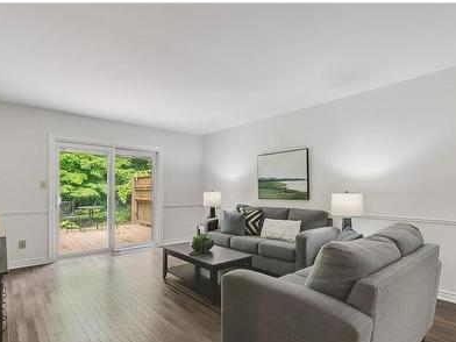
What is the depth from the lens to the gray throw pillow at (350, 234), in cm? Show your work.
Edge pixels: (338, 236), (363, 236)
Actual size across the line of sight: about 24.9 cm
Size in pixels = 363 - 338 = 25 px
Focal length: about 260 px
Depth = focal length * actual size / size in pixels = 260 * 24.9 / 25 = 259.0 cm
